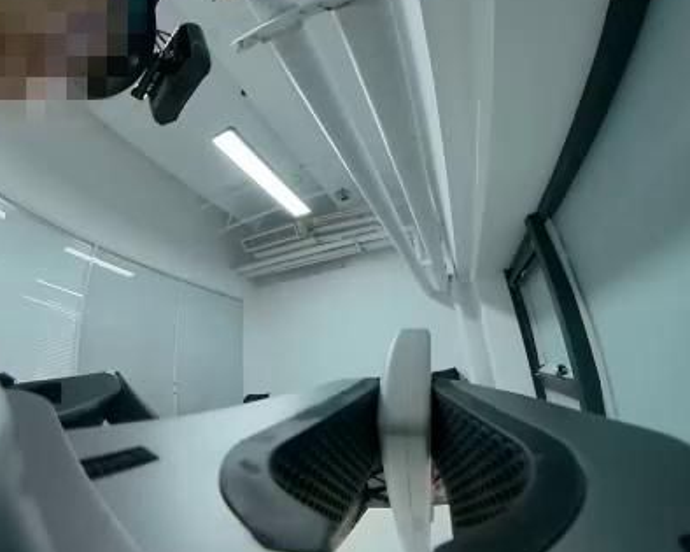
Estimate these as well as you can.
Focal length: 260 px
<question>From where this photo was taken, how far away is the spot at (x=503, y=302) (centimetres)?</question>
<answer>183.1 centimetres from the camera.</answer>
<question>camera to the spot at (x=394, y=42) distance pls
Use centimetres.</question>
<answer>It's 55.8 centimetres away.</answer>
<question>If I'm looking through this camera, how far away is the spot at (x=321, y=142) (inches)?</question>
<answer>The spot at (x=321, y=142) sits about 92.7 inches away.</answer>
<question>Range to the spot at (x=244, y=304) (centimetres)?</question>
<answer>408.2 centimetres, roughly.</answer>
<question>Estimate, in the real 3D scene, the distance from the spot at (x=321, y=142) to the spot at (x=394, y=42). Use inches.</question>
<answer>The distance is about 76.1 inches.</answer>
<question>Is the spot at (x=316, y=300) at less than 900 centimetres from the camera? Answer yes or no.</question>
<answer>Yes.</answer>
